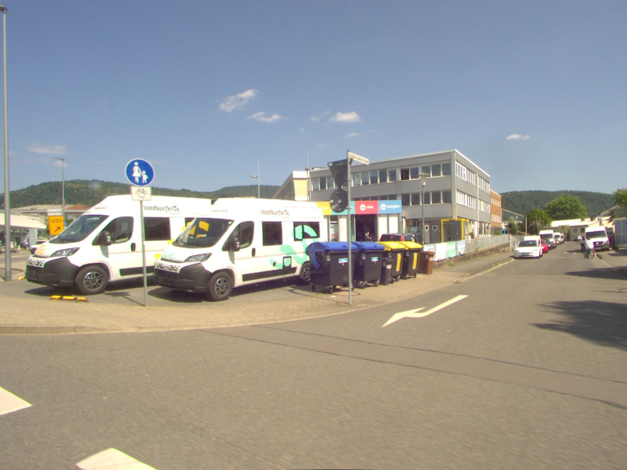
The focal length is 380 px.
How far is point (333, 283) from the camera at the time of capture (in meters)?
11.1

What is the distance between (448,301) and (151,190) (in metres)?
7.72

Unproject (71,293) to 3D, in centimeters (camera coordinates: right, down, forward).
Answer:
(-628, 147, 1032)

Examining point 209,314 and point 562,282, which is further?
point 562,282

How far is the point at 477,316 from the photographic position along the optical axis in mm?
7707

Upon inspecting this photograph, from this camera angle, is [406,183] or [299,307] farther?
[406,183]

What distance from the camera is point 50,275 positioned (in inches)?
381

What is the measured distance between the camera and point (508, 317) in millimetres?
7447

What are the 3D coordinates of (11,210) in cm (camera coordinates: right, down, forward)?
(-1050, -81, 1400)

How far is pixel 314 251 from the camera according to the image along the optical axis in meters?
11.3

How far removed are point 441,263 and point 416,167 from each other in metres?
31.0

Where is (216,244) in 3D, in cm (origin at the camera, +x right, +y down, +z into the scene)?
(-239, 22, 964)

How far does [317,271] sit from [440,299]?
11.7ft

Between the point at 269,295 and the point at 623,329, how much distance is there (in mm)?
7989

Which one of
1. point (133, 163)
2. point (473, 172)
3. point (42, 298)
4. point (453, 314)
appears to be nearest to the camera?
point (453, 314)

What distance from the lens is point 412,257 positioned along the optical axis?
15.1m

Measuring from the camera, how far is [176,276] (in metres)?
9.77

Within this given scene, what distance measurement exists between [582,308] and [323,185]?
58.6 m

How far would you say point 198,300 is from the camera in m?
9.93

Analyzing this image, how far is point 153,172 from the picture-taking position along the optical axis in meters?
9.01

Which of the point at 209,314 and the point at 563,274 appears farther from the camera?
the point at 563,274

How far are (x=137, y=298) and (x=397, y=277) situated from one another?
29.2 feet

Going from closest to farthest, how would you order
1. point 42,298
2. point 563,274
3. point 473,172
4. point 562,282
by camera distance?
point 42,298 < point 562,282 < point 563,274 < point 473,172
